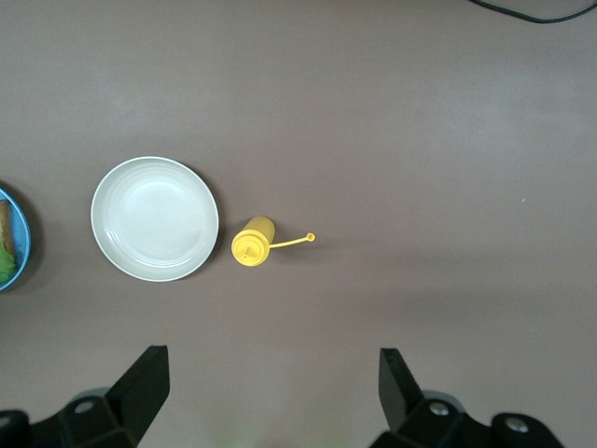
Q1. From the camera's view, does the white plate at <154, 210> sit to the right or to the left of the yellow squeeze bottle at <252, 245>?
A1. left

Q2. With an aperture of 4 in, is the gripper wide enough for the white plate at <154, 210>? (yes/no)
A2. no

